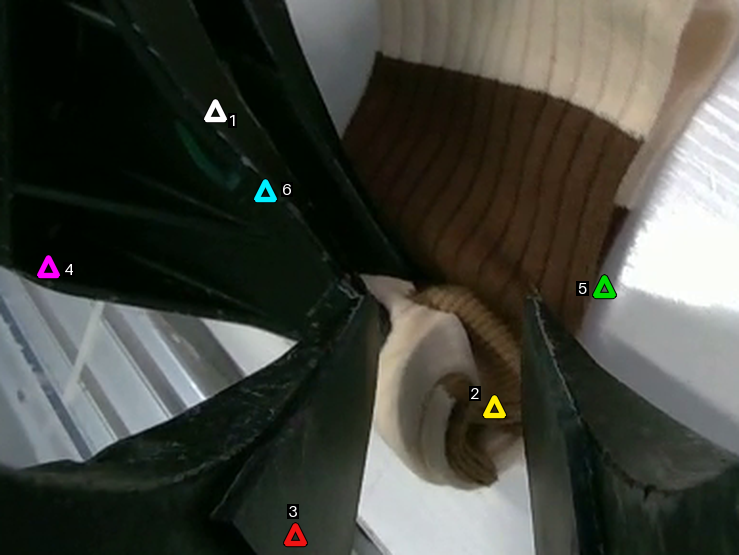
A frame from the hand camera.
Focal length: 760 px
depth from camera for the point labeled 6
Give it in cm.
15.0
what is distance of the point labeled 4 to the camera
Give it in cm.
16.4
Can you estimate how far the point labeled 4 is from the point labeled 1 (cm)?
5.3
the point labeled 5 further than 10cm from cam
yes
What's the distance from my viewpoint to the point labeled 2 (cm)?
16.6
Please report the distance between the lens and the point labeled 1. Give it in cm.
14.0
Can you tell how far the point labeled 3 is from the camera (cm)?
9.4
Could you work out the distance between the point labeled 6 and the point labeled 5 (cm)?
7.3
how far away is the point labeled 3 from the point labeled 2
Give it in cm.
8.1
